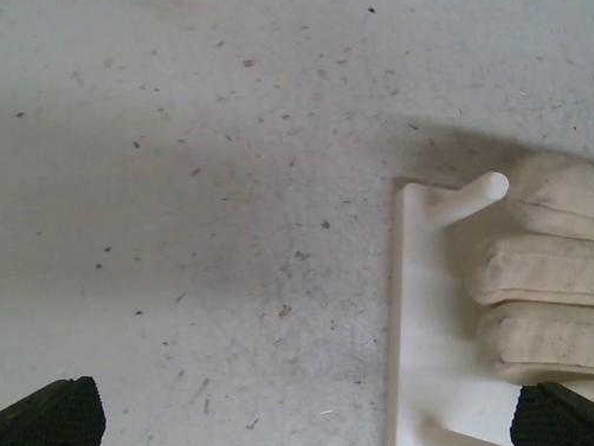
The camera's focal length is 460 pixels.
camera range to the surface at x=484, y=148 - 302 mm
the surface at x=508, y=52 depth estimate - 329 mm
the surface at x=388, y=213 depth - 275 mm
distance camera to the surface at x=327, y=117 - 283 mm
